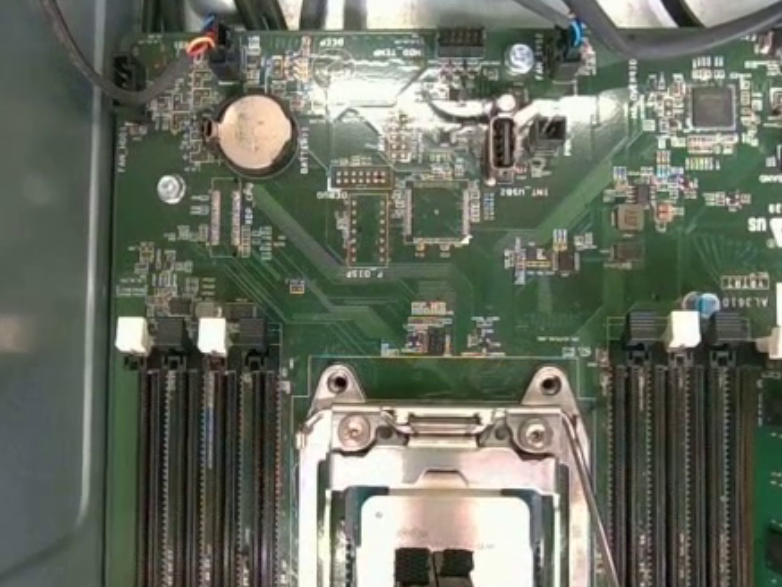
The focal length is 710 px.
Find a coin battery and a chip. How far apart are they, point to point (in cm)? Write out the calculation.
Coin battery: at (256, 135), depth: about 18.7 cm
Chip: at (489, 534), depth: about 17.7 cm
Gap in the image plane: about 11.8 cm
Depth gap = 18.7 - 17.7 = 1.0 cm
Straight-line distance = sqrt(gap in the image plane^2 + depth gap^2) = sqrt(11.8^2 + 1.0^2) = 11.8 cm
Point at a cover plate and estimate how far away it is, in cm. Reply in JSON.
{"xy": [441, 437], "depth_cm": 18.1}
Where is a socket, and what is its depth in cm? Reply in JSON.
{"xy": [326, 405], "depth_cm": 18.7}
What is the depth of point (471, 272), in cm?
18.9
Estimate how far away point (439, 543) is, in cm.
17.7
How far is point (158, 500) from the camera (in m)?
0.186
